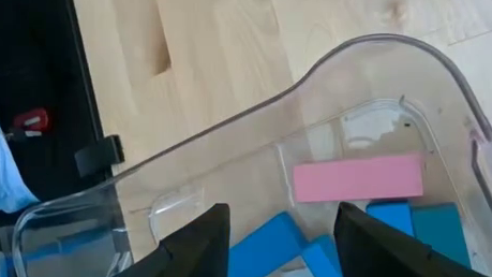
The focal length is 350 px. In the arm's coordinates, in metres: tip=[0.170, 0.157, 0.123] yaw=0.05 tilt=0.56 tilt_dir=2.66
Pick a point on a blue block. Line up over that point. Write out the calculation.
Blue block: pixel (269, 248)
Going straight down, the gripper lands at: (363, 172)
Offset right in the image ≈ -0.060 m
Offset up in the image ≈ -0.055 m
Image right, in the arm's axes = (cos(yaw), sin(yaw)) = (cos(0.05), sin(0.05)) = (0.999, 0.050)
Image up, in the arm's axes = (-sin(yaw), cos(yaw)) = (-0.050, 0.999)
Move = offset right * image right + offset up * image up = -0.060 * (0.999, 0.050) + (-0.055) * (-0.050, 0.999) = (-0.057, -0.058) m
New position = tip + move = (0.170, 0.157) + (-0.057, -0.058) = (0.113, 0.099) m
Length of the move = sqrt((-0.057)^2 + (-0.058)^2) = 0.081 m
Already lined up (within 0.02 m)? 0.081 >= 0.02, so no
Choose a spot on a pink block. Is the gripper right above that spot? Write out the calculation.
Pink block: pixel (378, 178)
Going straight down, the gripper lands at: (363, 172)
Offset right in the image ≈ 0.009 m
Offset up in the image ≈ -0.003 m
Image right, in the arm's axes = (cos(yaw), sin(yaw)) = (cos(0.05), sin(0.05)) = (0.999, 0.050)
Image up, in the arm's axes = (-sin(yaw), cos(yaw)) = (-0.050, 0.999)
Move = offset right * image right + offset up * image up = 0.009 * (0.999, 0.050) + (-0.003) * (-0.050, 0.999) = (0.009, -0.003) m
New position = tip + move = (0.170, 0.157) + (0.009, -0.003) = (0.179, 0.154) m
Length of the move = sqrt(0.009^2 + (-0.003)^2) = 0.009 m
Lined up (within 0.02 m)? 0.009 < 0.02, so yes
